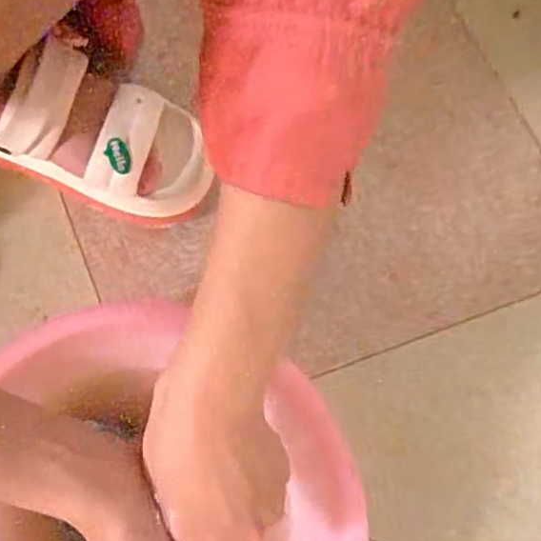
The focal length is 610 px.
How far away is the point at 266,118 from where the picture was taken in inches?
10.29

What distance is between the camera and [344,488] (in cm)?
39.7

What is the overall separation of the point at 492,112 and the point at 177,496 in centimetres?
53.2

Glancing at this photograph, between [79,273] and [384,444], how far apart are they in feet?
0.962

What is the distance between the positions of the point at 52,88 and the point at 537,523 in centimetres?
50.4

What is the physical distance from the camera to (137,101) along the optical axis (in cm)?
51.3

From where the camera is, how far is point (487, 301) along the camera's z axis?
0.580 meters

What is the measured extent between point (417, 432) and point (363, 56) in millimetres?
355

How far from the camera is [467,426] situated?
1.752ft

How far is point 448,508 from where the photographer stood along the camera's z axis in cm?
50.2

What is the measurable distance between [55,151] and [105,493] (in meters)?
0.301

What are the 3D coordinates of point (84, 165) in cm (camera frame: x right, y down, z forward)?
(-15.3, -8.5, 49.2)

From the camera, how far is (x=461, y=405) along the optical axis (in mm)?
541

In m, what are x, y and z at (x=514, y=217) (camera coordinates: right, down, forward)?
(0.215, -0.044, 0.625)

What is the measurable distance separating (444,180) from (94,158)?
1.085 ft

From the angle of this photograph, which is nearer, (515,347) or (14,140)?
(14,140)

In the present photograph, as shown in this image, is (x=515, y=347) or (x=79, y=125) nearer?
(x=79, y=125)

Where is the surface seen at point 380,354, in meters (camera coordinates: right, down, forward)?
(0.089, 0.074, 0.546)

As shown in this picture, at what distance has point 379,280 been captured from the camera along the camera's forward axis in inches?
22.46

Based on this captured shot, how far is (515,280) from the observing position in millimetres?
594
